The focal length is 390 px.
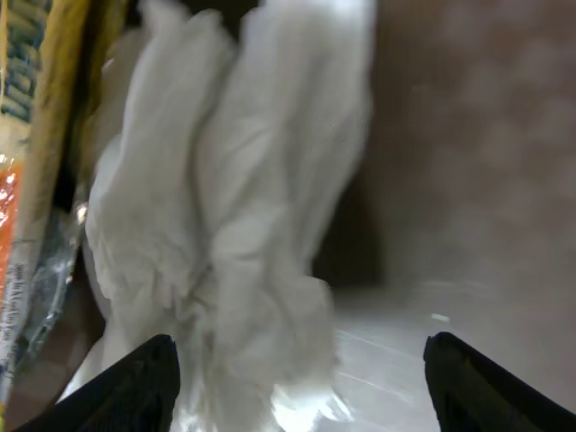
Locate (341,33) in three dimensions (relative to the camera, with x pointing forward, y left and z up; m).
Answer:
(0.102, -0.014, 0.048)

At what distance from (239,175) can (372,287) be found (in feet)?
0.17

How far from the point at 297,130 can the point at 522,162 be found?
2.73 inches

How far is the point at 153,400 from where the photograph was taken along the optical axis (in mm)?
81

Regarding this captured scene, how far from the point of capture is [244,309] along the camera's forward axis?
0.10 metres

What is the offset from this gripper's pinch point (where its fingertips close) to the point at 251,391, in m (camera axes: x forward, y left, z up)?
(0.004, 0.011, -0.011)

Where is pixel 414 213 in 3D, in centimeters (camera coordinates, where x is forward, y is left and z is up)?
(11.4, -3.7, 0.1)

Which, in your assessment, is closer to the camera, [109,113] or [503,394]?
[503,394]

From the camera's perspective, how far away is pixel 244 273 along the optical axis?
0.10 metres

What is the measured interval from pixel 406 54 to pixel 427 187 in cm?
3.8

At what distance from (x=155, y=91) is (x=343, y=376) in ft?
0.32

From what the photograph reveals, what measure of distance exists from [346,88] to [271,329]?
66 mm

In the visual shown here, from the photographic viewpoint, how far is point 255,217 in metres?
0.10

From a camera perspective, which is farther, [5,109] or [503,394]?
[5,109]

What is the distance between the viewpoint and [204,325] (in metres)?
0.10

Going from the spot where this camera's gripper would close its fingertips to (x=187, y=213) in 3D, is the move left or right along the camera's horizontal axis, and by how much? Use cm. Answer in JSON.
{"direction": "left", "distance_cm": 2.8}

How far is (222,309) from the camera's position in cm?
9.9

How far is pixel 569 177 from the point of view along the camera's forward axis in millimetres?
115

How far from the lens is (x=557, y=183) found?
4.53 inches

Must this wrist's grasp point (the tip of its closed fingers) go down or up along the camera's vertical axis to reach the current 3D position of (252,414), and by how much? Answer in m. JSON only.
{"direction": "down", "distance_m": 0.017}

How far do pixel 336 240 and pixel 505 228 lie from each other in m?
0.05

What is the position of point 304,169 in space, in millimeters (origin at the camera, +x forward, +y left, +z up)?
(103, -4, 12)

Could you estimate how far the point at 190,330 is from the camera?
0.10 metres

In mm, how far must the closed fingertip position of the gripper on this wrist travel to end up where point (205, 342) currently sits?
24
